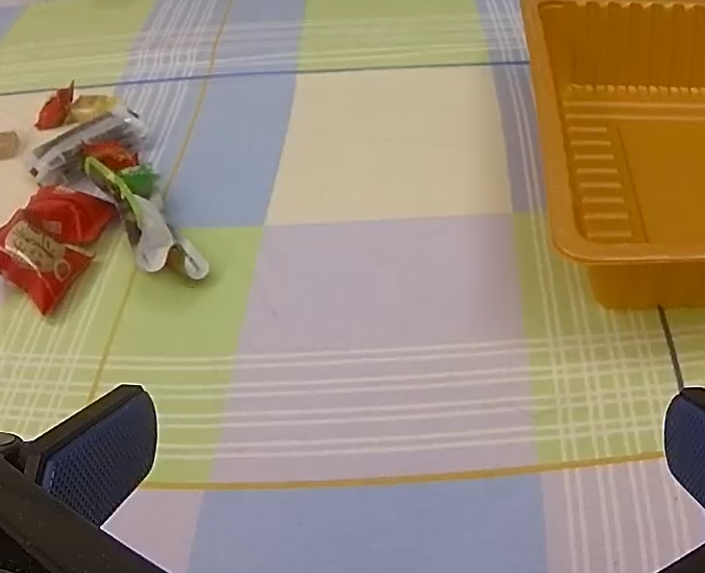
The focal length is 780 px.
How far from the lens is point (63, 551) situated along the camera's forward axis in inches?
2.75

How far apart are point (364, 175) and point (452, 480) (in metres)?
0.221

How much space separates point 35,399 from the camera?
0.382 metres

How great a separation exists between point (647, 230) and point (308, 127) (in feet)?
0.776

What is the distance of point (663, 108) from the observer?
51.2cm

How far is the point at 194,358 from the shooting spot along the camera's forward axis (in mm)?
396

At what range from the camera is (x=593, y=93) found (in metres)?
0.529

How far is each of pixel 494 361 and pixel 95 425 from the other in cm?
29.2

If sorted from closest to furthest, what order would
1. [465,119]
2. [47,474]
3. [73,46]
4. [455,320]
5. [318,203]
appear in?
1. [47,474]
2. [455,320]
3. [318,203]
4. [465,119]
5. [73,46]

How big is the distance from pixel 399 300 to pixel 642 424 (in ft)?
0.466

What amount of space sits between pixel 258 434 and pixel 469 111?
28.3 centimetres

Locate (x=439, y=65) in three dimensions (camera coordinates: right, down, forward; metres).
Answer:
(0.065, -0.166, 0.573)

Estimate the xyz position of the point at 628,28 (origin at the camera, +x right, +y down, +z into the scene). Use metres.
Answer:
(0.195, -0.181, 0.509)

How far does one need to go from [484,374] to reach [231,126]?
0.270 meters

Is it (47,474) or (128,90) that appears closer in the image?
(47,474)

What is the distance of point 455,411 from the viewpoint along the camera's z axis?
361 millimetres

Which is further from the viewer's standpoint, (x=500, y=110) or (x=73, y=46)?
(x=73, y=46)

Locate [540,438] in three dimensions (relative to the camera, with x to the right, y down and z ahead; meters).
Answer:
(0.084, 0.070, 0.345)

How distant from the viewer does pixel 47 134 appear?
55.4 centimetres

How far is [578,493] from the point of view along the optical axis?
0.323 meters

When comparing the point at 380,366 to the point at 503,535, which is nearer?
the point at 503,535

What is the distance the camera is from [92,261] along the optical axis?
0.453m

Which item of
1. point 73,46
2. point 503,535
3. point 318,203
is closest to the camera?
point 503,535
